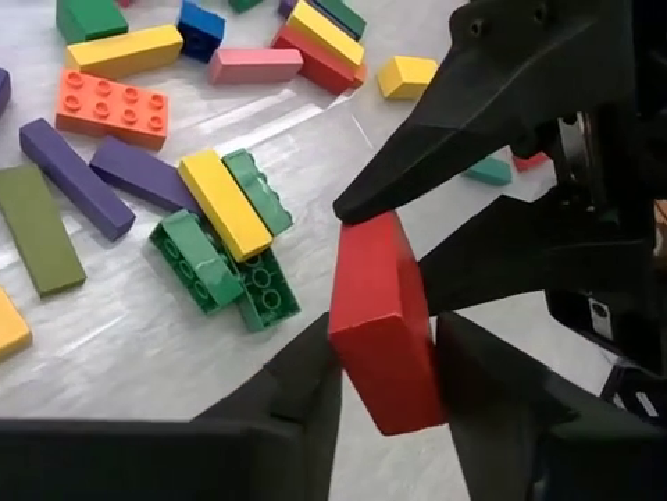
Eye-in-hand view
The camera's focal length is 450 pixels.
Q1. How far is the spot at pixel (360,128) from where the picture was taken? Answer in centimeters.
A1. 42.4cm

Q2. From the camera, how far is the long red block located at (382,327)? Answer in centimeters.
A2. 8.2cm

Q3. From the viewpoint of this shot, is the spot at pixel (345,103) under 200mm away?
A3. No

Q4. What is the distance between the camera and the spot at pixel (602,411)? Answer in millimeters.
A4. 61mm

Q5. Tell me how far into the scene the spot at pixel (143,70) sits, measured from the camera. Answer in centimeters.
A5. 31.6cm

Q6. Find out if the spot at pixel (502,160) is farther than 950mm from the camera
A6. No

